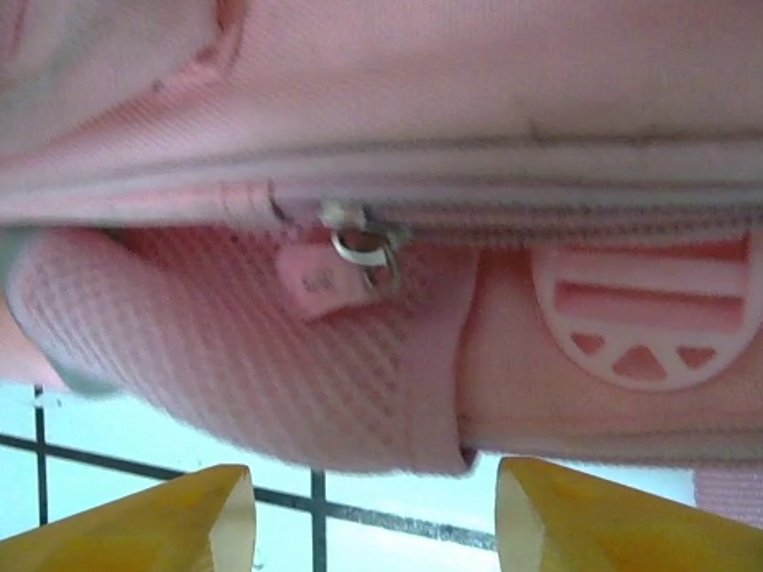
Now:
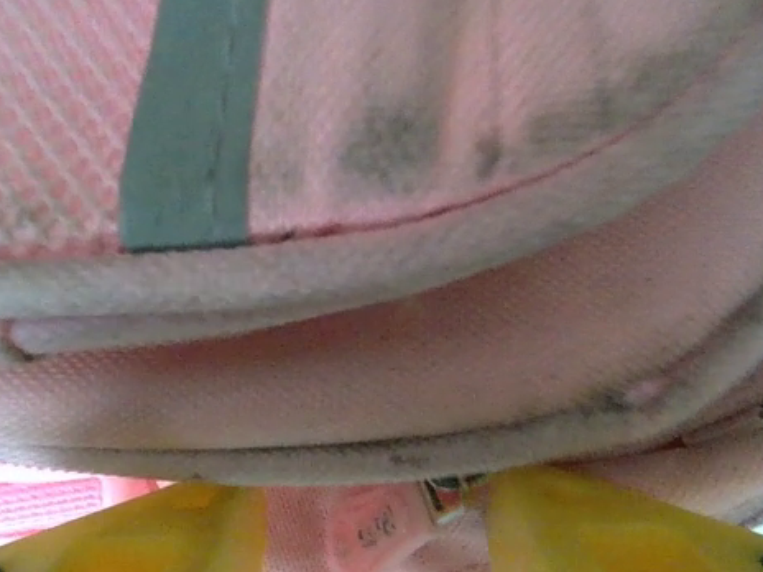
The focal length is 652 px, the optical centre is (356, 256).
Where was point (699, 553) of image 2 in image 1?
on the gripper
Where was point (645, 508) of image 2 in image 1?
on the gripper
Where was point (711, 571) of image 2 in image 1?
on the gripper
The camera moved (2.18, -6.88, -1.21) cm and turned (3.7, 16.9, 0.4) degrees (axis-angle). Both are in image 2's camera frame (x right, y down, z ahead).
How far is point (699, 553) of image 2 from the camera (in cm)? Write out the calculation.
Match in image 1: it moves with the camera, so can't triangulate
Depth: about 6.4 cm
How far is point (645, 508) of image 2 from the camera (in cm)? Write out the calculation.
Match in image 1: it moves with the camera, so can't triangulate
Depth: about 7.3 cm
